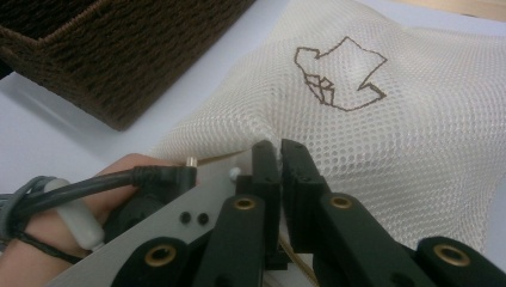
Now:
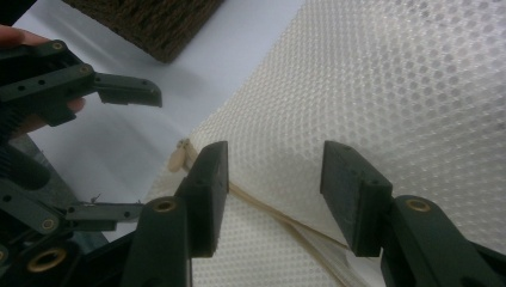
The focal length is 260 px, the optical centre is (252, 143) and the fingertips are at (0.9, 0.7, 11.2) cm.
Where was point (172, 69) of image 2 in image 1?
[125, 137]
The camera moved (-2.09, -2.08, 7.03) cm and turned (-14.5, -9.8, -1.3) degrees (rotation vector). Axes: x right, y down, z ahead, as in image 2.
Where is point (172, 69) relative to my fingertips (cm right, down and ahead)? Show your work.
Same point in image 1: (125, 137)
Lens distortion: small
Without the rotation = (125, 137) rotated by (14.5, 9.8, 1.3) degrees = (174, 69)
Shift in x = 174 - 172 = 2 px, too small to triangulate
Estimated depth: about 22.9 cm
Right of the camera = (x - centre x) * depth / focal length = (172 - 252) * 22.9 / 260 = -7.0 cm
Down from the camera = (y - centre y) * depth / focal length = (69 - 143) * 22.9 / 260 = -6.5 cm
Offset = (right, down, depth) - fingertips = (-7.0, -6.5, 22.9) - (0.9, 0.7, 11.2) = (-7.9, -7.2, 11.7) cm
Would the fingertips close on that exact spot? no
